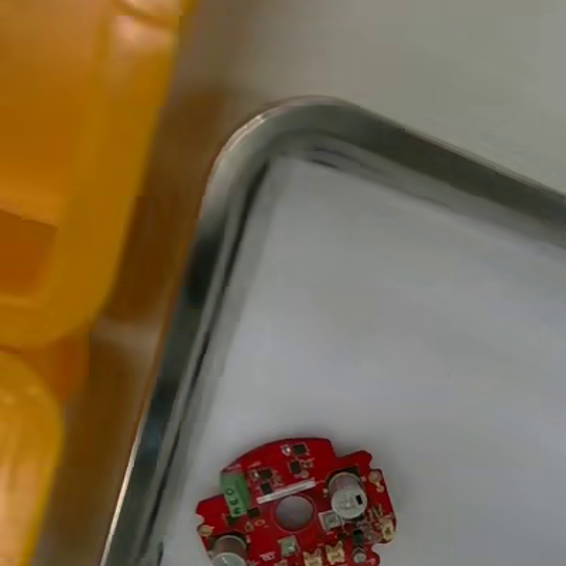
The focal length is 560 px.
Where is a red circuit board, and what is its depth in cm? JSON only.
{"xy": [256, 497], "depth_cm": 26.0}
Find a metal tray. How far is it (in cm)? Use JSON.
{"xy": [232, 230], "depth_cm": 19.6}
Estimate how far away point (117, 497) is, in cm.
22.5
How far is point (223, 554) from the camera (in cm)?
25.1
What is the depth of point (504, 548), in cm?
30.8
